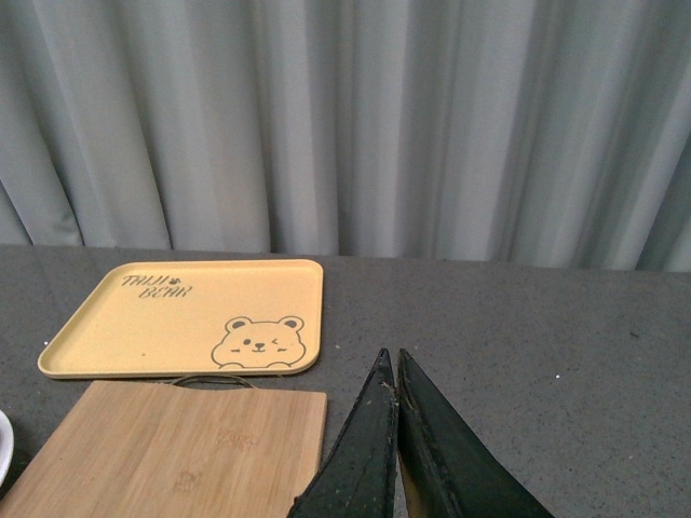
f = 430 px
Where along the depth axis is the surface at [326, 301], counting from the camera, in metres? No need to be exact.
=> about 0.58 metres
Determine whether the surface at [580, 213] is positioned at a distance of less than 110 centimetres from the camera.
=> yes
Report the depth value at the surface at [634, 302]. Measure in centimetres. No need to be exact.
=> about 57 centimetres
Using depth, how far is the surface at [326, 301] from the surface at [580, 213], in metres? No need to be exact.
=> about 0.39 metres
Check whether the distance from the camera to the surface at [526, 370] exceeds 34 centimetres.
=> yes
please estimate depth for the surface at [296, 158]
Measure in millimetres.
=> about 615 millimetres
